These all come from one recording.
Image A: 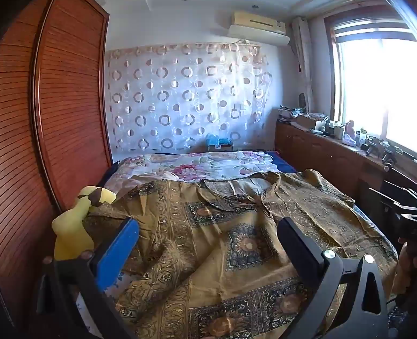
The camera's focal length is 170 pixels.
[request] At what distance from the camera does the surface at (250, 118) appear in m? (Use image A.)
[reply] 2.13 m
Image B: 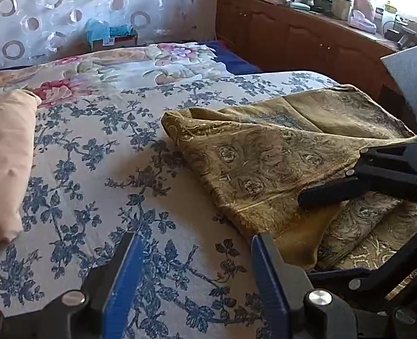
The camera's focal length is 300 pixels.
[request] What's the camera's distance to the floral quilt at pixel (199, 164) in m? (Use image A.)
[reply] 1.33 m
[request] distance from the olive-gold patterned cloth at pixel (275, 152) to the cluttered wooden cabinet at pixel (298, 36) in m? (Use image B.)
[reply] 1.56 m
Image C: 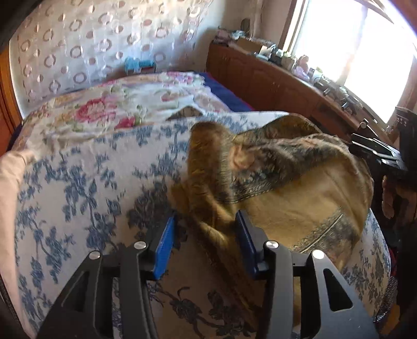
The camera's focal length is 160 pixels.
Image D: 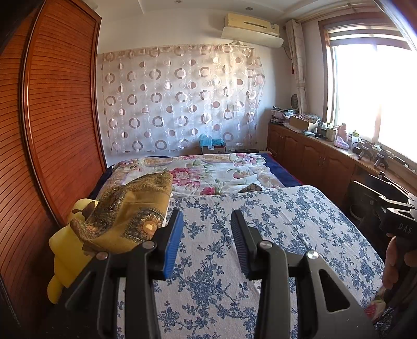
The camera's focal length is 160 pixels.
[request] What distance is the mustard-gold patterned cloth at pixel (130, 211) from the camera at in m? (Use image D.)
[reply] 0.33 m
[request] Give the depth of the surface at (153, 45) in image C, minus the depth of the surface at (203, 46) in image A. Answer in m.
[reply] -0.44 m
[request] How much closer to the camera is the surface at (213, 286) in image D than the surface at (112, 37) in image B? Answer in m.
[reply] 1.50 m
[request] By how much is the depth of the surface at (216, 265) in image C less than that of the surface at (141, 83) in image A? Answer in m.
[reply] 1.65 m
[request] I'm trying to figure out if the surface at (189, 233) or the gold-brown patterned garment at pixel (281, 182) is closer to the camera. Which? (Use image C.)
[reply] The surface at (189, 233)
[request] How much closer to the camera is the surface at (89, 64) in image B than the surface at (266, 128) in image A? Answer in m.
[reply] 1.05 m
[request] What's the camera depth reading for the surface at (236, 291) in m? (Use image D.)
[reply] 0.22 m
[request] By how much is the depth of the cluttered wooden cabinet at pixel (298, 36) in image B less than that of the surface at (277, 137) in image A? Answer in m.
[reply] 0.69 m
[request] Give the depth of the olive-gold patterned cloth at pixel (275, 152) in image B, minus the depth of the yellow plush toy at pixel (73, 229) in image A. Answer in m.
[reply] -0.05 m
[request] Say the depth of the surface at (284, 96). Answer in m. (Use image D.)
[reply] 2.05 m
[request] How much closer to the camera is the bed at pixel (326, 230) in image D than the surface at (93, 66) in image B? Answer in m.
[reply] 0.85 m
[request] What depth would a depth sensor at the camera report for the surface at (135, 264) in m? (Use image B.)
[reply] 0.10 m
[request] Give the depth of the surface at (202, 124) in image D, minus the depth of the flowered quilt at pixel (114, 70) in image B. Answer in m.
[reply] 0.90 m
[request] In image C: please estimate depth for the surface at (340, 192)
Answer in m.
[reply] 0.14 m
